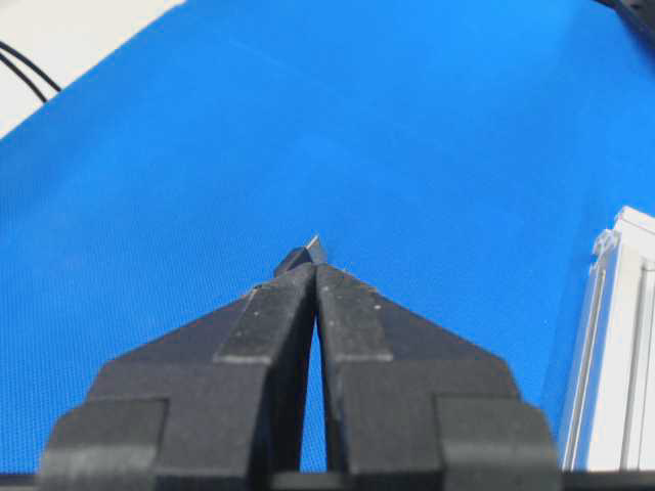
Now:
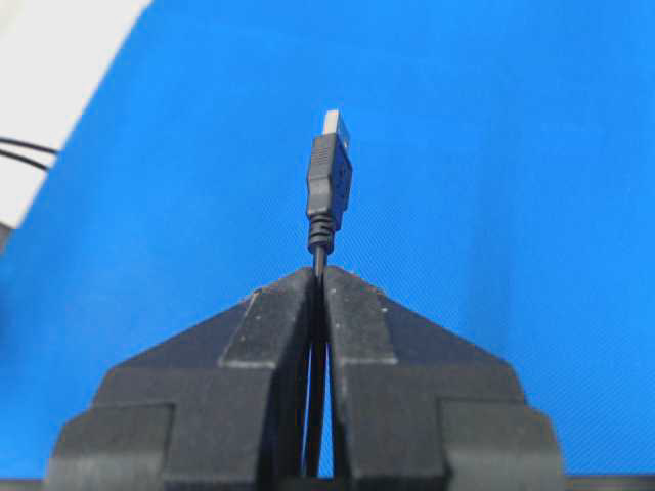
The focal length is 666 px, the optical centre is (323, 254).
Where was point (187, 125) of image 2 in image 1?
[186, 105]
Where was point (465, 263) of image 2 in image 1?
[385, 288]
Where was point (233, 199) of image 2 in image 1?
[207, 176]
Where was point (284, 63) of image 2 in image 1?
[284, 89]
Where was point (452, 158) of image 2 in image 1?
[400, 206]
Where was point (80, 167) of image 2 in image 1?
[80, 105]
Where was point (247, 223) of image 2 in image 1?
[212, 197]
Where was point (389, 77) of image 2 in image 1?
[367, 129]
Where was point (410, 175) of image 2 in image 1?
[362, 208]
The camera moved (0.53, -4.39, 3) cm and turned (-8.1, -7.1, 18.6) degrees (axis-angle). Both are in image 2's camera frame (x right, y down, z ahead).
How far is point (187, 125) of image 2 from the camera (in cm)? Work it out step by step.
In image 1: (186, 105)
Lens distortion: small
Corrected for the turn = (186, 105) rotated by (8.1, 7.1, -18.6) degrees = (210, 48)
Shift in y = 48 - 125 = -77 px
Pixels from centre = 48 - 254 = -206 px
Depth = (focal length * move down - pixels from centre * move ahead) / shift = (666 * (-4.39) - (-206) * 3) / (-77) = (-2923.74 - (-618)) / (-77) = -2305.74 / (-77) = 29.9 cm
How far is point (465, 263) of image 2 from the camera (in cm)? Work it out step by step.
In image 1: (385, 288)
Lens distortion: small
Corrected for the turn = (385, 288) rotated by (8.1, 7.1, -18.6) degrees = (461, 159)
Shift in y = 159 - 263 = -104 px
Pixels from centre = 159 - 254 = -95 px
Depth = (focal length * move down - pixels from centre * move ahead) / shift = (666 * (-4.39) - (-95) * 3) / (-104) = (-2923.74 - (-285)) / (-104) = -2638.74 / (-104) = 25.4 cm
